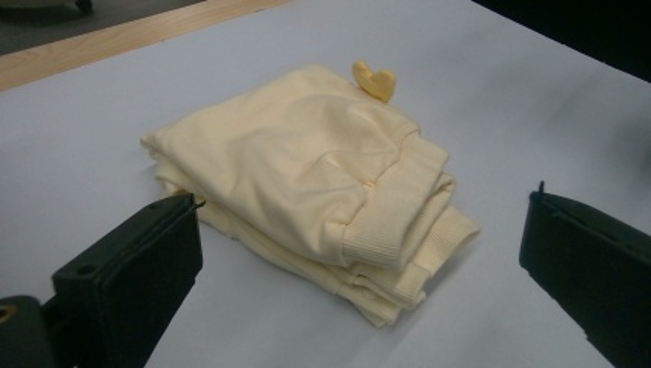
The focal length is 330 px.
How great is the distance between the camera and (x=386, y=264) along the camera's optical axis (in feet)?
0.525

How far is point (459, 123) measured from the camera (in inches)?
12.24

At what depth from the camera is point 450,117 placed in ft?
1.033

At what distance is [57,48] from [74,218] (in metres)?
0.255

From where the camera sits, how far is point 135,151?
10.15 inches

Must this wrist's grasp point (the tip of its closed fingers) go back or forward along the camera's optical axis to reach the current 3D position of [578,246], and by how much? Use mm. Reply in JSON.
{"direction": "back", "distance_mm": 47}

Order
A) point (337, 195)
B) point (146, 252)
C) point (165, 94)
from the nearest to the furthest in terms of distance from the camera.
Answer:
point (146, 252)
point (337, 195)
point (165, 94)

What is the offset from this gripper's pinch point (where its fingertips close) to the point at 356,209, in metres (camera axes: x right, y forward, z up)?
(0.006, 0.058, -0.006)

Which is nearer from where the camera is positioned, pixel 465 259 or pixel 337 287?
pixel 337 287

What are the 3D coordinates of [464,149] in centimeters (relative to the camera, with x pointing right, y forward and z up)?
(12.0, 29.0, 3.0)

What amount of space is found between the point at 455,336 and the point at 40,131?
33.6 cm

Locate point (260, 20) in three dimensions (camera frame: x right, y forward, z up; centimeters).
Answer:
(-7.8, 39.2, 19.3)

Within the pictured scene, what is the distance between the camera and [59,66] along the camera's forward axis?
0.340 metres

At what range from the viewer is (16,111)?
273mm

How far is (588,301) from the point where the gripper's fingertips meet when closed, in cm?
6.6

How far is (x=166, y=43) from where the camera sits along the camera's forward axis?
348 millimetres

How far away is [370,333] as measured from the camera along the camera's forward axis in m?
0.191

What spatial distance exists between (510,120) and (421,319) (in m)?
0.224

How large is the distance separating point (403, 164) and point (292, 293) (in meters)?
0.102

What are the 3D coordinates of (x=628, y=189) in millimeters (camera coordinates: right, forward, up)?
(254, 278, -4)

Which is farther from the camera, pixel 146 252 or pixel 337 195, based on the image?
pixel 337 195

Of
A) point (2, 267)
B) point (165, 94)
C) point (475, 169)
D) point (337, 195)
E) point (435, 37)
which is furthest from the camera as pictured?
point (435, 37)

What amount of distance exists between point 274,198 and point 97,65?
0.879 feet

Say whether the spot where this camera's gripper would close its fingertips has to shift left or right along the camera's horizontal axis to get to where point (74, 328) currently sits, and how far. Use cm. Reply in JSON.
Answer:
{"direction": "left", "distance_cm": 5.1}

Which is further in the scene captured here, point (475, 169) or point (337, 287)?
point (475, 169)

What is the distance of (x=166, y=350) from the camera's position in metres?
0.177

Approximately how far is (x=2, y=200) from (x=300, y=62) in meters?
0.267
